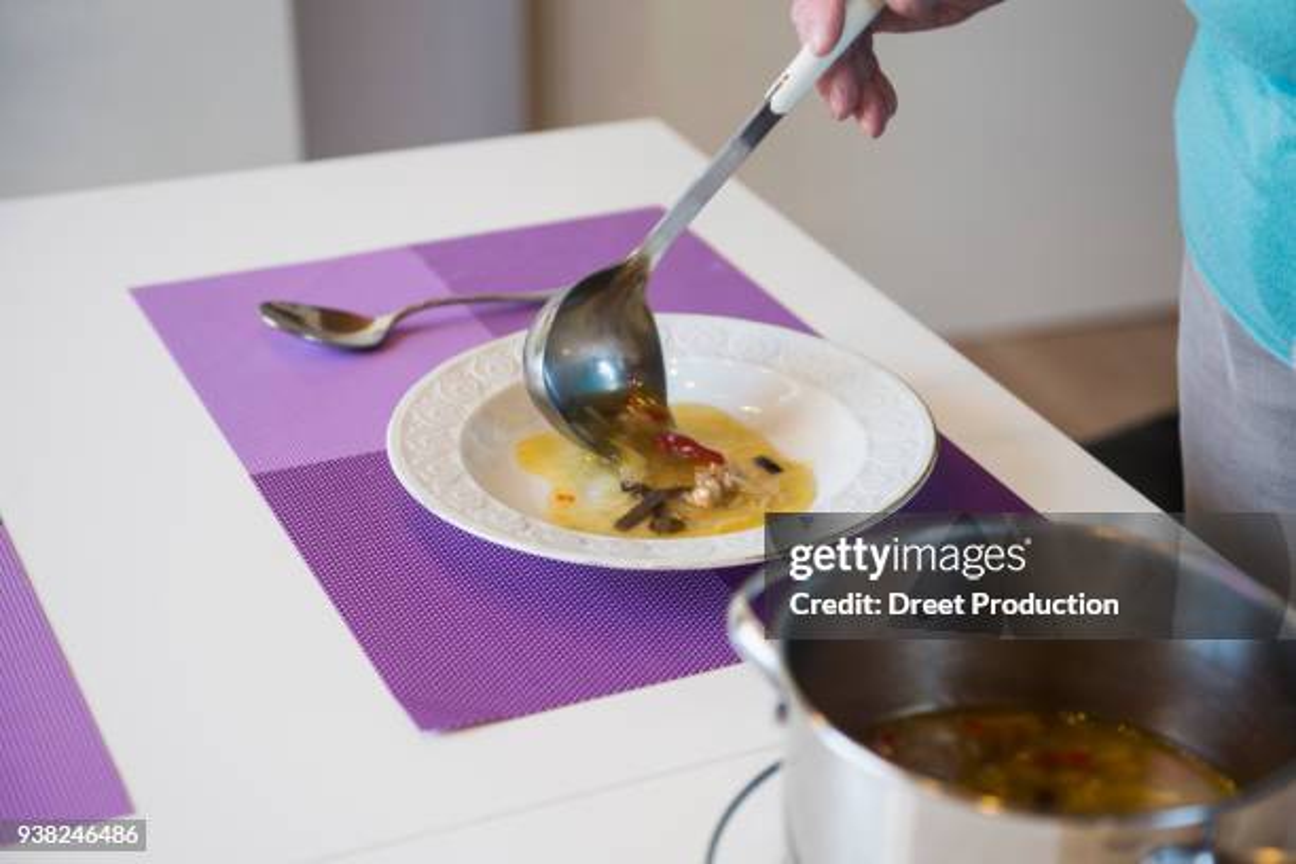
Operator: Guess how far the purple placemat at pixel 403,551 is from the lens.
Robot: 1.154 m
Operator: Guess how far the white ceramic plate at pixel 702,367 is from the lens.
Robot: 1.290 m
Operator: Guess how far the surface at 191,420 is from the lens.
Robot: 1.258 m
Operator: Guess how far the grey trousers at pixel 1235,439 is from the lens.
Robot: 1.331 m
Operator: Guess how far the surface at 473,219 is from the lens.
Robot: 1.489 m
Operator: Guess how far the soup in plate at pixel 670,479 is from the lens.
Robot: 1.202 m
